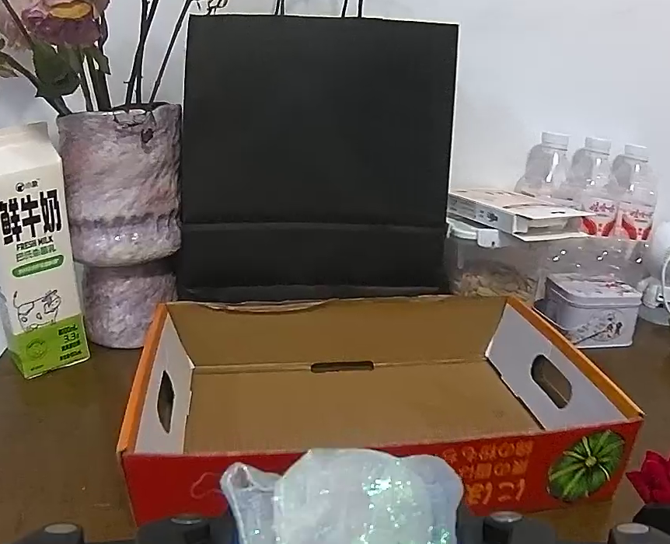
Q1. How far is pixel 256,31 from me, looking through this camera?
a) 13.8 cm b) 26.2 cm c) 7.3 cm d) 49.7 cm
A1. d

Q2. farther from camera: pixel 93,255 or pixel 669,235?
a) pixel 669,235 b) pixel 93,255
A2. a

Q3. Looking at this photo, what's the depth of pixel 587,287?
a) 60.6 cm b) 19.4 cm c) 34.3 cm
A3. a

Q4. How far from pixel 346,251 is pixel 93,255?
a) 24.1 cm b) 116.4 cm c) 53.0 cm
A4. a

